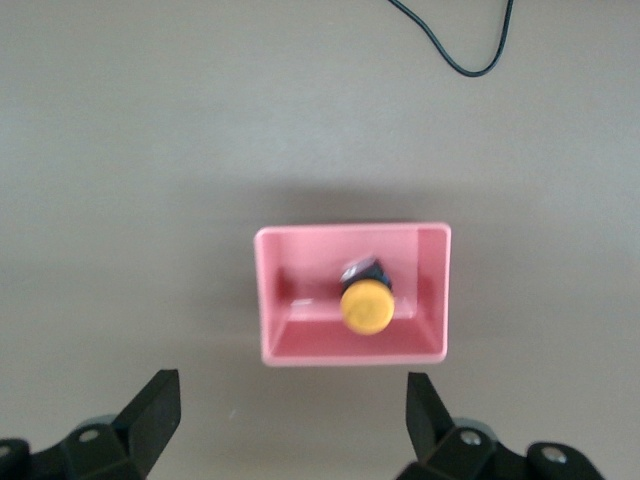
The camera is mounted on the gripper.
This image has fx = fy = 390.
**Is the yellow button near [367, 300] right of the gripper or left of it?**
It's right for the yellow button near [367, 300].

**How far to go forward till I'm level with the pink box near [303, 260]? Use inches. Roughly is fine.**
About 8 in along the axis.

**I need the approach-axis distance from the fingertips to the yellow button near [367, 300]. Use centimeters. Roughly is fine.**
12 cm forward.

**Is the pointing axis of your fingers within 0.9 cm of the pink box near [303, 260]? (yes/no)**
no

